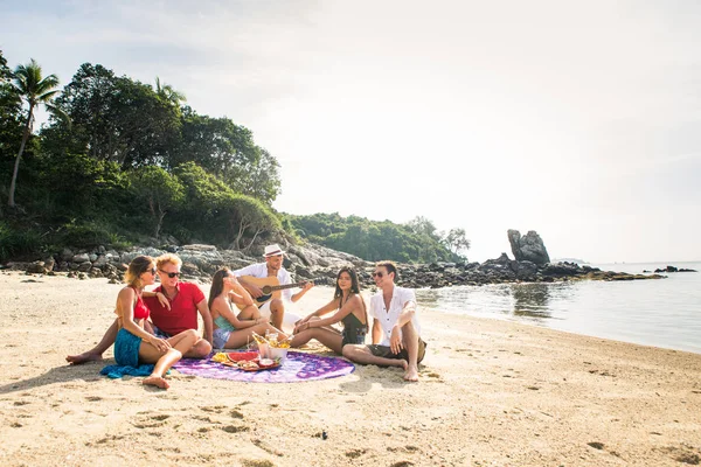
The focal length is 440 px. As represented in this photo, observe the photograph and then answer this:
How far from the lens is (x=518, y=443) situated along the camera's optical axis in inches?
140

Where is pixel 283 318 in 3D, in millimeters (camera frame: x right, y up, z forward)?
(-1207, -1522, 7973)

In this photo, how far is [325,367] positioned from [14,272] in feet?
50.1

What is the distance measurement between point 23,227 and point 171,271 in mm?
24797

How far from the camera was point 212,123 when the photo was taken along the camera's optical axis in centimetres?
4466

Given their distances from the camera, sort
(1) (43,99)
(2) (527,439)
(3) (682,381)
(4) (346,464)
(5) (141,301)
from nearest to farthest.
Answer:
(4) (346,464)
(2) (527,439)
(5) (141,301)
(3) (682,381)
(1) (43,99)

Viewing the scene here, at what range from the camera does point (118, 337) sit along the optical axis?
5113mm

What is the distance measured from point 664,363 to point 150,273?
8657mm

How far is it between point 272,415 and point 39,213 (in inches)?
1141

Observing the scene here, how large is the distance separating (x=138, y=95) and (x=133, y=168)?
6.32m

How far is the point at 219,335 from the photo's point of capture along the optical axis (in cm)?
666

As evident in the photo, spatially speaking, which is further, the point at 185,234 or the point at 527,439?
the point at 185,234

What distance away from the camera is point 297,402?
4.29 m

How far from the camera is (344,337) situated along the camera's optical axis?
687 centimetres

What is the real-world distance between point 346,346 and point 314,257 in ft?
125

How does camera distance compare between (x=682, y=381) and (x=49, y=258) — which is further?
(x=49, y=258)

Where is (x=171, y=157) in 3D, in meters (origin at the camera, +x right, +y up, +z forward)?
(-17.25, 7.36, 42.69)

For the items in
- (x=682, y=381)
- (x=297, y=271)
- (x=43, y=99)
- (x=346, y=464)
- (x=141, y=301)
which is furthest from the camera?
(x=297, y=271)

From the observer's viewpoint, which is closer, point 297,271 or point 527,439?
point 527,439

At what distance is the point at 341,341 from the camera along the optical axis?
6828mm

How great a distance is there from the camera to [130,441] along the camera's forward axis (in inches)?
122

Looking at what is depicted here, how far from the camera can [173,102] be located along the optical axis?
39000 millimetres

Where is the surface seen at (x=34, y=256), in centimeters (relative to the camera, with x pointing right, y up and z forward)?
(-1444, -104, 2028)
